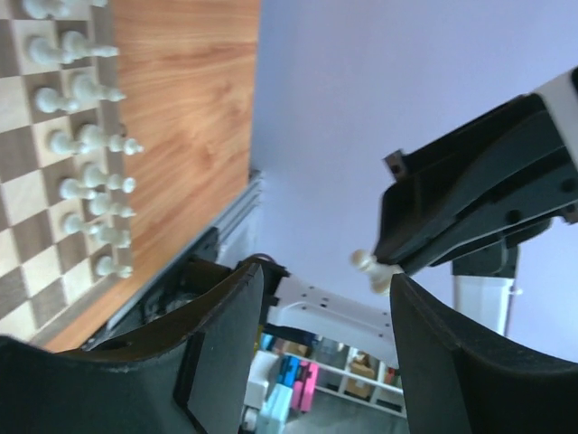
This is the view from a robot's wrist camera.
What is the depth value of the surface at (321,70)?
=> ~69.6 cm
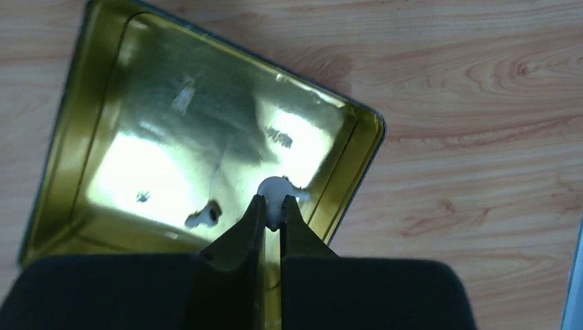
What is the depth value of the surface at (451,144)?
=> ~24.3 cm
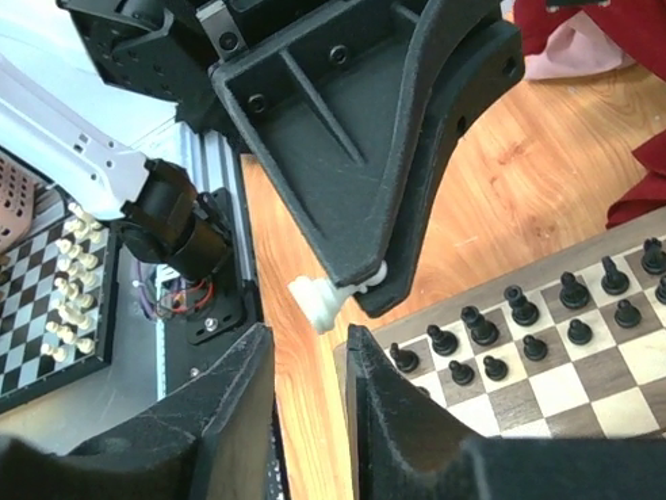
What is the depth value of the surface at (133,282)?
=> ~69.5 cm
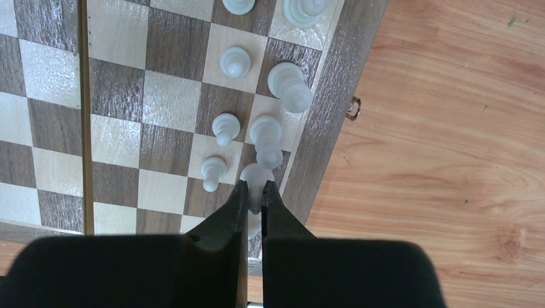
What is the depth value of the surface at (319,222)?
=> ~23.0 cm
